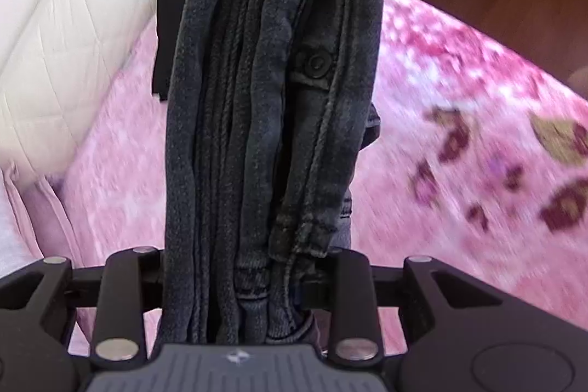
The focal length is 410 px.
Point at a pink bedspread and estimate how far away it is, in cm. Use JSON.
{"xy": [491, 168], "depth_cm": 37.8}
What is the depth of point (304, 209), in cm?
9.4
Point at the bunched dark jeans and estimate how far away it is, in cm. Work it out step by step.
Pixel: (273, 69)
Edges: (173, 65), (375, 75)
Apparent size = √((375 − 173)² + (75 − 65)²) = 202 px
Real size ≈ 4.7 cm
Distance from the camera = focal length × real size ÷ apparent size = 410 × 4.7 ÷ 202 = 9.5 cm
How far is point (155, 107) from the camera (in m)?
0.878
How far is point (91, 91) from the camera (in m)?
1.024
